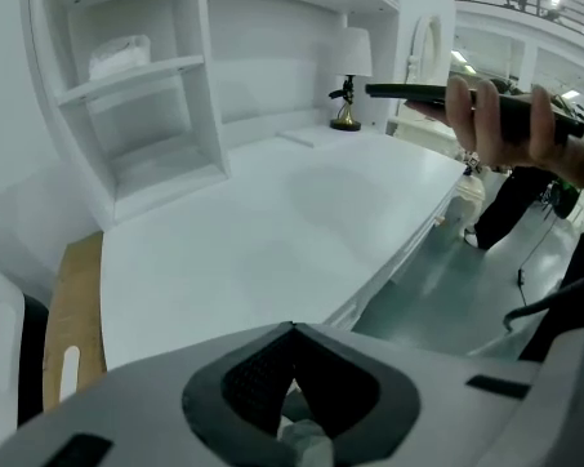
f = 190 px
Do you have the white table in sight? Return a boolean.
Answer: true
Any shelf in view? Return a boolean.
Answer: true
